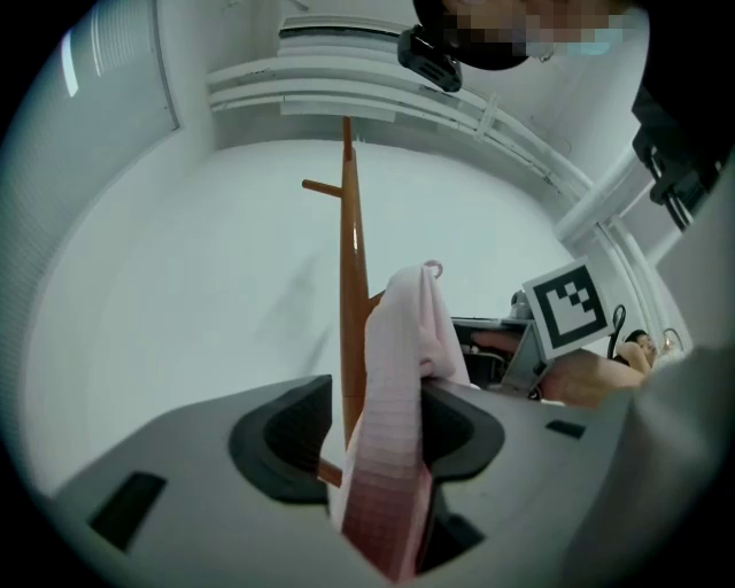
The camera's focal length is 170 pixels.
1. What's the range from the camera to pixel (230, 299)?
Estimated at 39.5 centimetres.
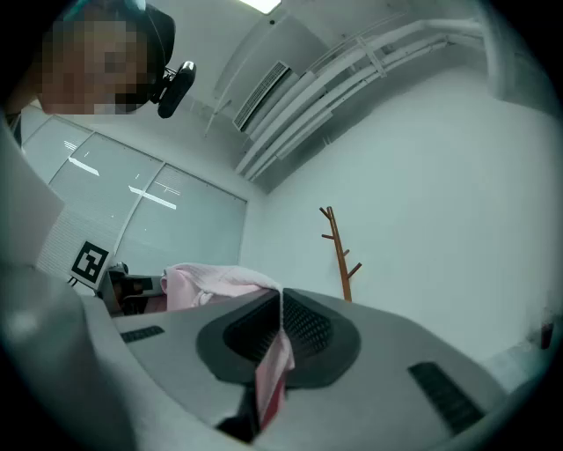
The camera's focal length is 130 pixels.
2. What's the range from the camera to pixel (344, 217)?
Estimated at 82.7 centimetres.
